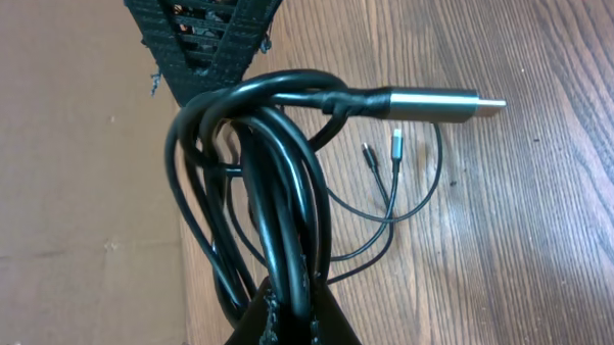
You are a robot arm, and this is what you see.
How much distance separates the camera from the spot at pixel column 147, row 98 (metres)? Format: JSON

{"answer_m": 0.558}

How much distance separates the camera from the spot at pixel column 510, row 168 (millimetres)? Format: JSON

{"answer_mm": 315}

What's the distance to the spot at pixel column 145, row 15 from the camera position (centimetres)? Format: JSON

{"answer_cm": 8.9}

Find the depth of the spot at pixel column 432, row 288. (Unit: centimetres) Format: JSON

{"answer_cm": 34.1}

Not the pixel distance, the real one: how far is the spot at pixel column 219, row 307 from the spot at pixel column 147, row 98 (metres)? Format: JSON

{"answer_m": 0.363}

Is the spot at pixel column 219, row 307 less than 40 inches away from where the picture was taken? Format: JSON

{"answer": true}

